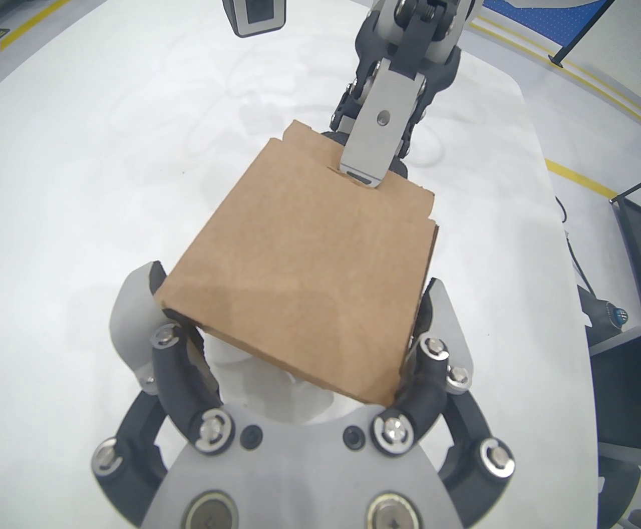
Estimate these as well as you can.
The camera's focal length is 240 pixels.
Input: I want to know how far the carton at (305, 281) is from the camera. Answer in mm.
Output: The depth is 99mm.
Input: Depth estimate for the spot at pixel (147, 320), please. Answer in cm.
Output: The camera is 8.3cm from the spot at pixel (147, 320).
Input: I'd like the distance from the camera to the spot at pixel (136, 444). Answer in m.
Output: Estimated at 0.065m.
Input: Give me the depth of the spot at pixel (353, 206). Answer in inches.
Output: That's 4.5in.
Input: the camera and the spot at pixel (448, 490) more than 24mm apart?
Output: Yep
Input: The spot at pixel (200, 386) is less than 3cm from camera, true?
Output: Nope
